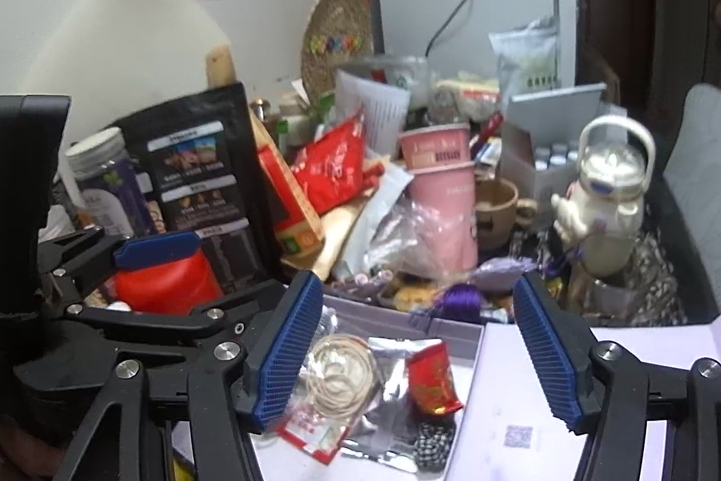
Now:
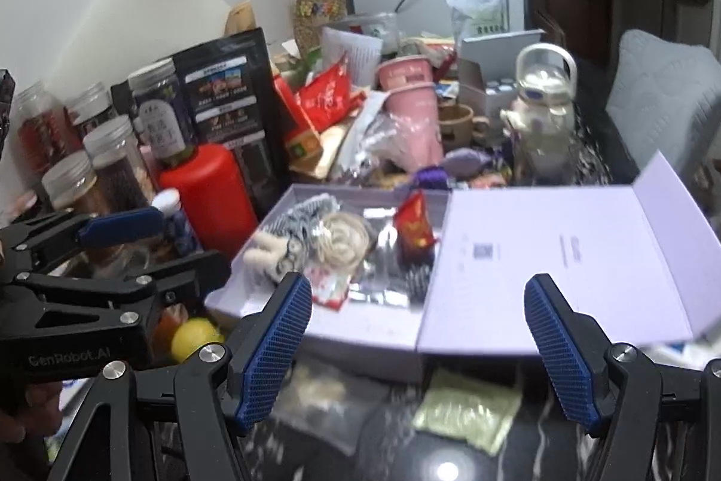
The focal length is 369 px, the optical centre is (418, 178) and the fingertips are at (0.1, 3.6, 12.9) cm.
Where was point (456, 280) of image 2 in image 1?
[479, 477]
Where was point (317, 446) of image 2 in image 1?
out of view
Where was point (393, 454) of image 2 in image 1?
out of view
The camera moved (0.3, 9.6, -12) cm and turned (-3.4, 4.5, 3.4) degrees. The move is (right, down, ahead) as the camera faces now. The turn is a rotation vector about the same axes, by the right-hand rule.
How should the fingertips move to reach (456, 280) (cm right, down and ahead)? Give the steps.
In image 1: (479, 477)
Lens distortion: too large to triangulate
Depth by eye ≈ 31.9 cm
Right of the camera ≈ 3.4 cm
Down from the camera ≈ 9.2 cm
From the fingertips = (right, down, depth) − fingertips = (3.4, 9.2, 31.9) − (0.1, 3.6, 12.9) = (3.3, 5.6, 19.0) cm
Would closing now pinch that exact spot? no
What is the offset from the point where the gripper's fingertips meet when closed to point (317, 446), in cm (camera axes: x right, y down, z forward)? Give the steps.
In image 1: out of view, so can't triangulate
Depth by eye ≈ 24.2 cm
Right of the camera ≈ -8.5 cm
Down from the camera ≈ 22.6 cm
From the fingertips = (right, down, depth) − fingertips = (-8.5, 22.6, 24.2) − (0.1, 3.6, 12.9) = (-8.6, 19.0, 11.3) cm
Would closing now pinch that exact spot? no
